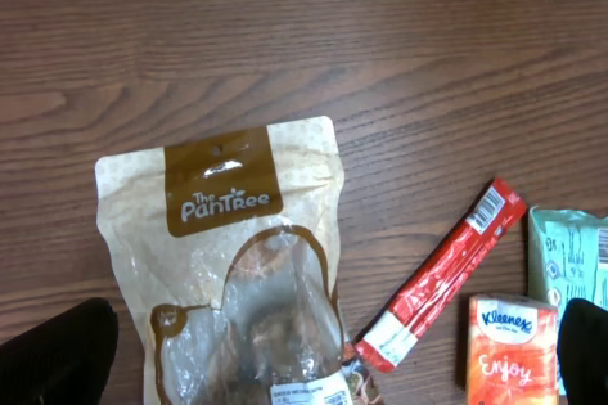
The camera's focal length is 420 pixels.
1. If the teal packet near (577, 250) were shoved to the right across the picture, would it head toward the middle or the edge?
the edge
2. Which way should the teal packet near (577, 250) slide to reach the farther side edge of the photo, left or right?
left
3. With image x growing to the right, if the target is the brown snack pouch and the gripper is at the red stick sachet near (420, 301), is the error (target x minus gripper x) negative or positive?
negative
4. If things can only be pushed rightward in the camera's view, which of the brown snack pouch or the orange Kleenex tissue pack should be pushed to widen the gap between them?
the orange Kleenex tissue pack
